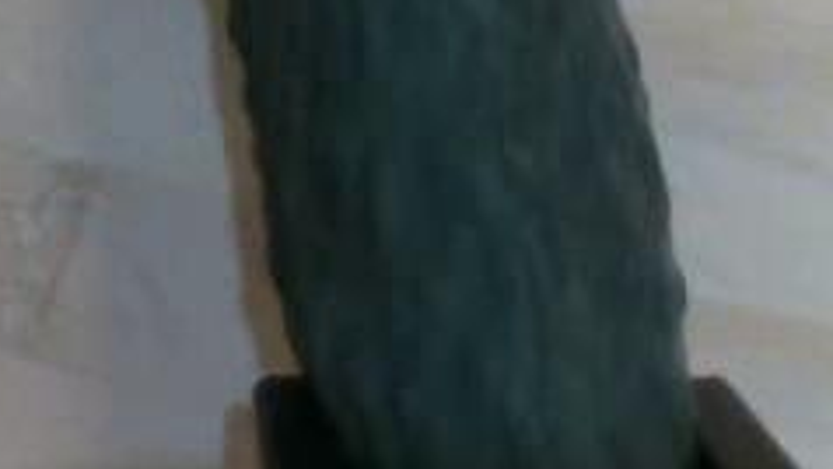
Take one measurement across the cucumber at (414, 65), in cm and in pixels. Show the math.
Real size ≈ 3.2 cm
Endpoints: (244, 99), (625, 25)
Size in the image = √((625 - 244)² + (99 - 25)²) = 388 px
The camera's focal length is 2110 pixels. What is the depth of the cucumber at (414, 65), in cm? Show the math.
Depth = focal length × real size / size in the image = 2110 × 3.2 / 388 = 17.4 cm
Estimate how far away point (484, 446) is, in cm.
15.6
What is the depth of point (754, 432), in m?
0.163
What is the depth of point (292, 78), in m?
0.173
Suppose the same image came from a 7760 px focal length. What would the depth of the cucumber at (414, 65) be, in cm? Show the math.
Depth = focal length × real size / size in the image = 7760 × 3.2 / 388 = 64.0 cm
